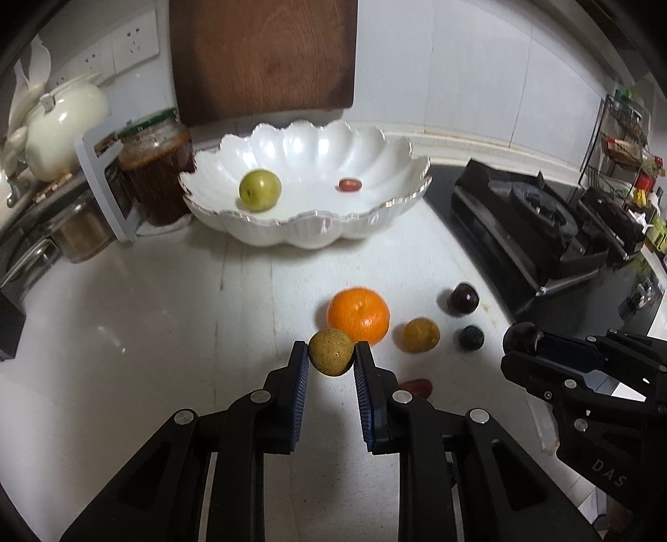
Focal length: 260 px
Query: From the gripper camera's point of view, where exactly is the dark plum? Please answer with x, y, z in cm using the axes x forward, y left, z up.
Result: [19.3, -11.0, -1.2]
